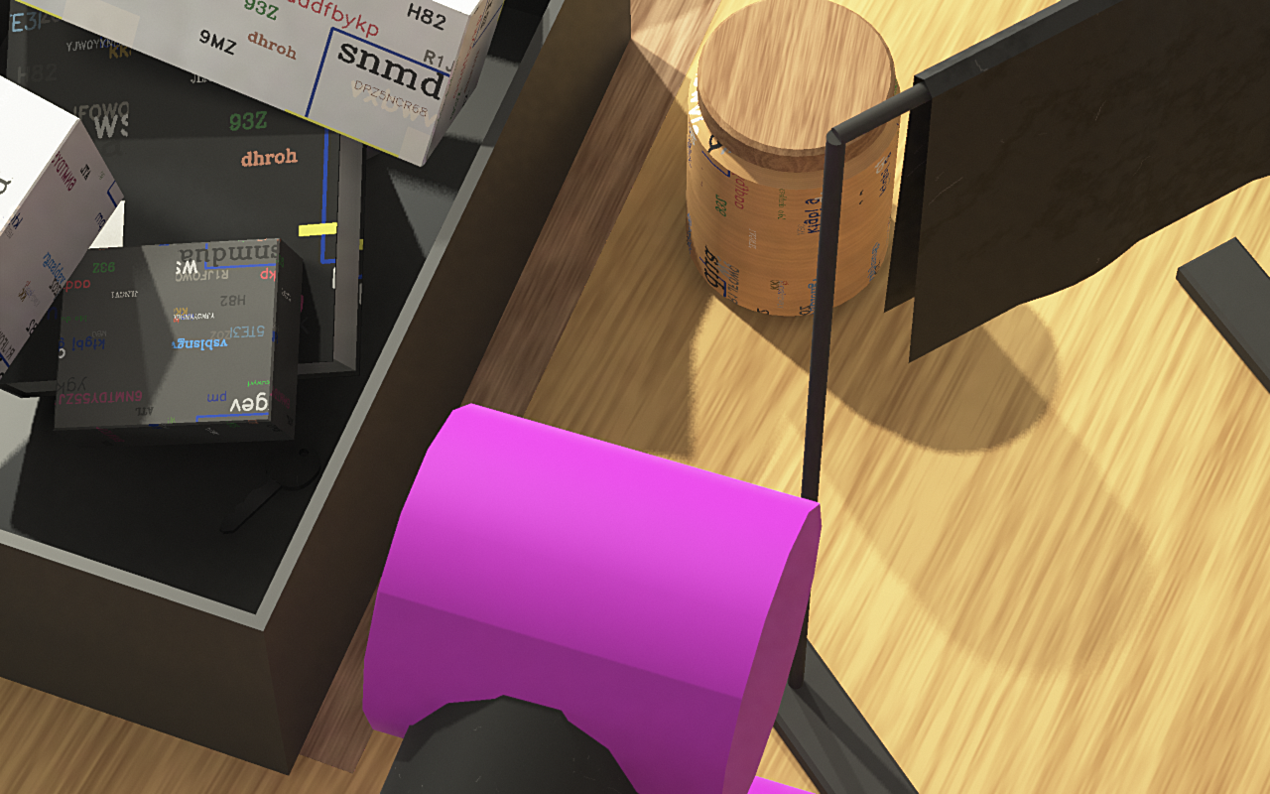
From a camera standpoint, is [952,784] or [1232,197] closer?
[952,784]

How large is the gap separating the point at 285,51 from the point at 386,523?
0.624 ft

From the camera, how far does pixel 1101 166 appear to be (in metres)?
1.295

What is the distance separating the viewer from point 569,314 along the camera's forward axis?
5.302 ft

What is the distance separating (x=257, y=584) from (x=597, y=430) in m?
0.154

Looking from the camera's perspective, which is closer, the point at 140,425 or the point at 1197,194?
the point at 1197,194

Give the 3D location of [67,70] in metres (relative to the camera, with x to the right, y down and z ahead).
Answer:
(-0.230, -0.132, 1.573)

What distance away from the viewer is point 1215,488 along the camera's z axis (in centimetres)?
157.2

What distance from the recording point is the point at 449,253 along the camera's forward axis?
58.97 inches

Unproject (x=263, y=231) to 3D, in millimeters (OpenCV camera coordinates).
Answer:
(-147, -65, 1527)

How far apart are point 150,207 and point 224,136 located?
4.2 centimetres

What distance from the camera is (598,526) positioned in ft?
3.514

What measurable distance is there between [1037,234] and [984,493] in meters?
0.278

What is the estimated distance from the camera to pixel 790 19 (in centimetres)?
154.8

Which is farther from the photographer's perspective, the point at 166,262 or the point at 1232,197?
the point at 1232,197

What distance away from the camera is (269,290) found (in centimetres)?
148.6

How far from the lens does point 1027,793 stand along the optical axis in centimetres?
150.1
